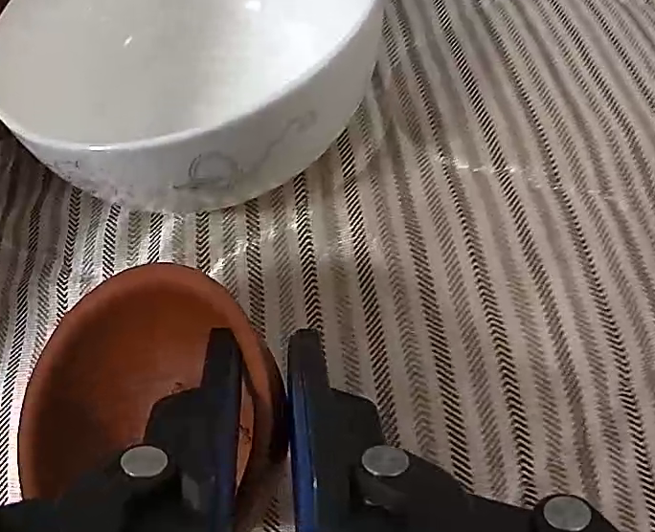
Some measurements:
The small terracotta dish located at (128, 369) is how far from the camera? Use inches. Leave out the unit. 5.2
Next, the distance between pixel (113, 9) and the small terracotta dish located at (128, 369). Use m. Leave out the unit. 0.132
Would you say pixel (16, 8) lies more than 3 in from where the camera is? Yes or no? Yes.
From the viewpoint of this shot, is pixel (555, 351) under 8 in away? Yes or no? Yes.
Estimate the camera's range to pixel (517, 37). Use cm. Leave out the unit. 20.4
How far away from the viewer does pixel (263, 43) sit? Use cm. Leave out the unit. 18.9
